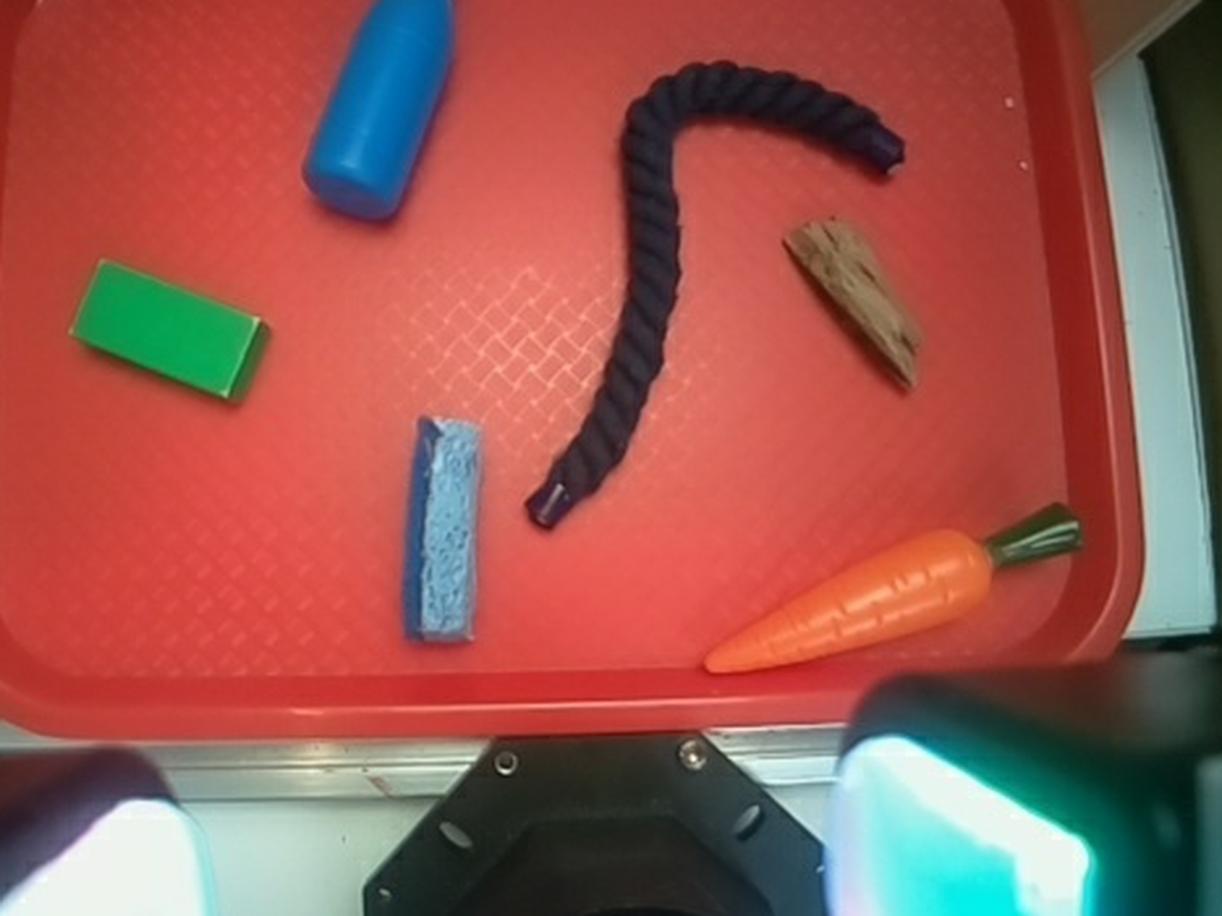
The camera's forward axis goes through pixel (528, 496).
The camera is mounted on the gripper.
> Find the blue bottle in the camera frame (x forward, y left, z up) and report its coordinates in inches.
10.9, 1.9, 5.4
